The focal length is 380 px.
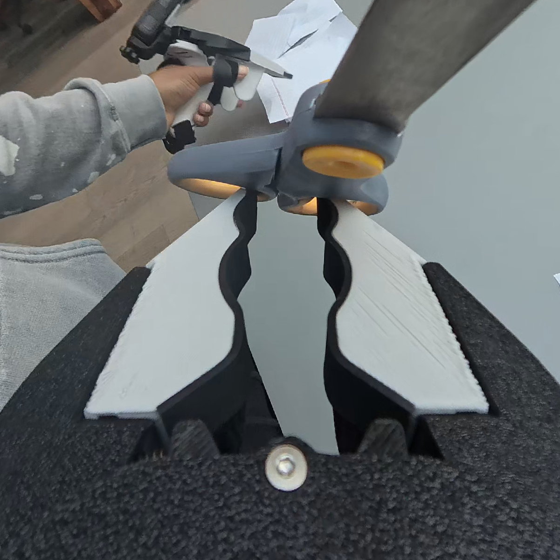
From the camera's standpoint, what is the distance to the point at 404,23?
52mm

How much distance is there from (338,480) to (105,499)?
0.03 metres

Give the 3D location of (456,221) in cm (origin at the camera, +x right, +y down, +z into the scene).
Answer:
(19.3, -6.8, 39.7)

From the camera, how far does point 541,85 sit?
394 millimetres

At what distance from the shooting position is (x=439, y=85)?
0.214 ft

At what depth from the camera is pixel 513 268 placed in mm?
366

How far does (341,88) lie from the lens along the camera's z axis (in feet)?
0.23

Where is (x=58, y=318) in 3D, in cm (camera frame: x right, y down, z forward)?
(-15.2, 2.3, 27.2)

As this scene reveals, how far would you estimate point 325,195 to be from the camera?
0.365ft

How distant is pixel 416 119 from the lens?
0.44 m

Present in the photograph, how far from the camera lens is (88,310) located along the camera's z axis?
295mm

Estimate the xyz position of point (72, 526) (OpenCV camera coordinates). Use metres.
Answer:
(-0.025, 0.029, 0.052)

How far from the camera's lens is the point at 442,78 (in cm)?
6.2
